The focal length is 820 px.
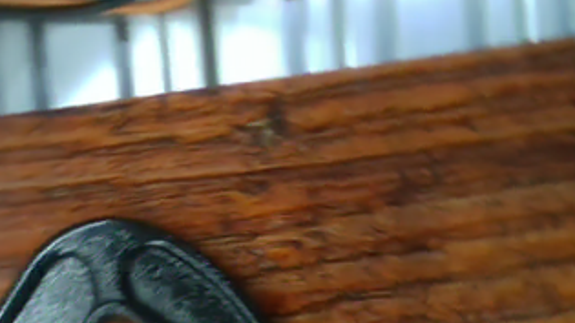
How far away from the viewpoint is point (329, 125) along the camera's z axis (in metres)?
0.382

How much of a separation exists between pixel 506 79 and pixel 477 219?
0.065 meters

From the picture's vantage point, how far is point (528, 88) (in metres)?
0.383

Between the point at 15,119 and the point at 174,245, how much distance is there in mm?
97

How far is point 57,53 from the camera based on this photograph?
15.16 inches

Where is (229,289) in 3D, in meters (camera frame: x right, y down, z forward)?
(-0.026, 0.057, 0.364)

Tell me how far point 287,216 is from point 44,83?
130 millimetres

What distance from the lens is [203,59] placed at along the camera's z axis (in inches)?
15.14

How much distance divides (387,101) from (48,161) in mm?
160

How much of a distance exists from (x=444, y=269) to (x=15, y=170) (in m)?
0.204

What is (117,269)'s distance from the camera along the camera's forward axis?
366mm

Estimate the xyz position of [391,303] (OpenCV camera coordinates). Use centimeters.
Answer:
(4.7, 6.5, 37.7)

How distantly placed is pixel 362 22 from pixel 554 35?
0.085 m

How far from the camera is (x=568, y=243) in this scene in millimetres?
379

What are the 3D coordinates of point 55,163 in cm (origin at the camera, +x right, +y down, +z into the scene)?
(-10.9, 0.1, 38.1)

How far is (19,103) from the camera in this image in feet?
1.256

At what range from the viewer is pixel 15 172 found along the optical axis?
1.248 ft

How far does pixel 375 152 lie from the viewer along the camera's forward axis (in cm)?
38.1
